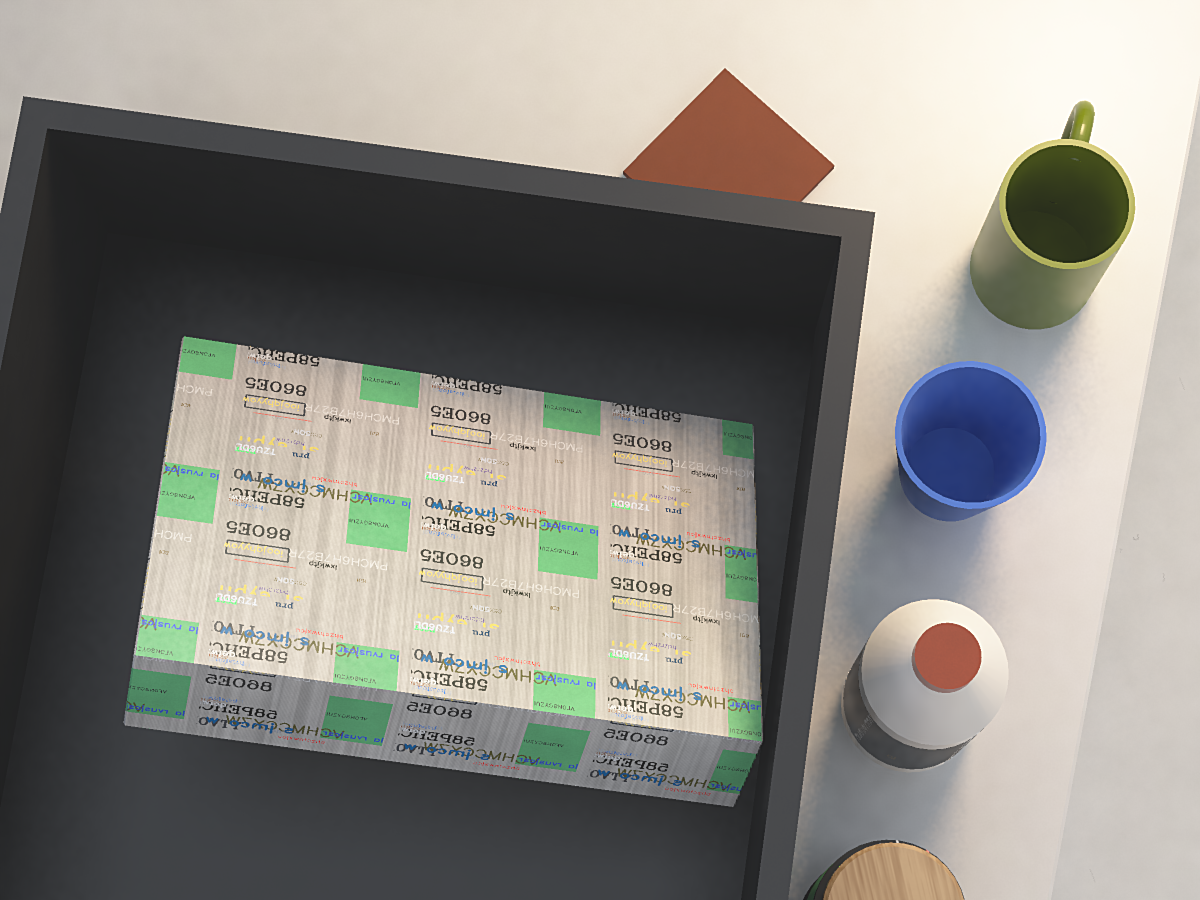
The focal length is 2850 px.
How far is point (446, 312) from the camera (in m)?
1.479
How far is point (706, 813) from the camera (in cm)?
142.3
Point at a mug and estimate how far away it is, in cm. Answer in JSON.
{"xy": [1057, 224], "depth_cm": 148.8}
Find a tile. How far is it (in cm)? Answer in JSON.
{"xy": [732, 148], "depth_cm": 149.5}
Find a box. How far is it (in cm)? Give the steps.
Position in the image: (452, 576)
Edge pixels: (153, 530), (758, 621)
Size in the image = sqrt((758 - 153)**2 + (621 - 530)**2) = 612 px
True size ~ 28.4 cm
Depth = focal length * true size / size in the image = 2850 * 28.4 / 612 = 132.3 cm
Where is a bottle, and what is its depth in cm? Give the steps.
Position in the image: (924, 685)
Edge pixels: (871, 634), (973, 736)
Size in the image = sqrt((973 - 871)**2 + (736 - 634)**2) = 144 px
True size ~ 6.6 cm
Depth = focal length * true size / size in the image = 2850 * 6.6 / 144 = 130.6 cm
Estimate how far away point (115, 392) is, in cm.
147.0
